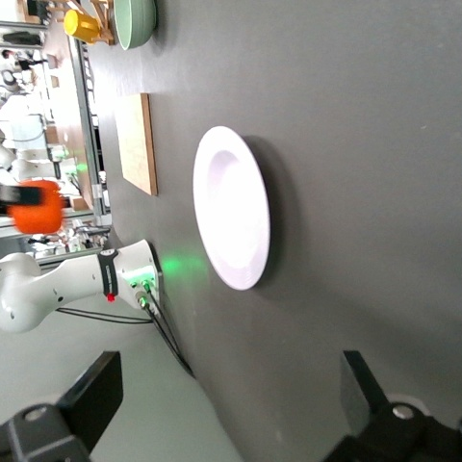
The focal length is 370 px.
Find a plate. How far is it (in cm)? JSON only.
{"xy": [231, 206], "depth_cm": 53.4}
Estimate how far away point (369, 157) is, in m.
0.314
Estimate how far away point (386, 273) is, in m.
0.319
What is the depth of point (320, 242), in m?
0.390
